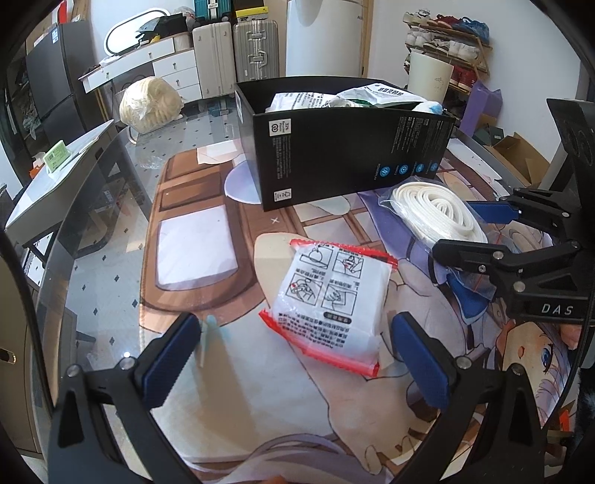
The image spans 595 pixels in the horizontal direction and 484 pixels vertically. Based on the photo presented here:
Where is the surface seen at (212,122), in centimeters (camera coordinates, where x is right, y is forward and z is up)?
(-13.0, 29.8, 19.3)

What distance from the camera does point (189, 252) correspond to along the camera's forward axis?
14.4 centimetres

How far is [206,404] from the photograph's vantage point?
0.09 meters

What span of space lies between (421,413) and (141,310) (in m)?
0.17

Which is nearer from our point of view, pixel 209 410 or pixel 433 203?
pixel 209 410

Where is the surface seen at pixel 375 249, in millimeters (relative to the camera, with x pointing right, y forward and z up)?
(53, 147, -1)

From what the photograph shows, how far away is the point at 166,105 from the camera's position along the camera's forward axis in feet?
0.96

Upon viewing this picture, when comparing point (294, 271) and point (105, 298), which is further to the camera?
point (105, 298)

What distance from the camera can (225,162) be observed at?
21.2 centimetres

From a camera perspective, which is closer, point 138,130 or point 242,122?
point 242,122

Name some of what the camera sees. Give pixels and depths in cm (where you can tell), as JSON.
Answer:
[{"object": "bulging pale bag", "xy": [151, 102], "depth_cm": 25.9}, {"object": "shoe rack", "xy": [454, 41]}]

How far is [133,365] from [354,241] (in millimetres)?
142

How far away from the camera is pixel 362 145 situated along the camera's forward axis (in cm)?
14.5

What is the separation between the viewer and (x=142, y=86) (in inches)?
9.70

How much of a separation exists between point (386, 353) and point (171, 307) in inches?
4.94

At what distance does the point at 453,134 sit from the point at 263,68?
1.72 m

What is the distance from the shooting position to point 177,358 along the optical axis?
81mm

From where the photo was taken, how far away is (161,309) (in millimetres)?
118
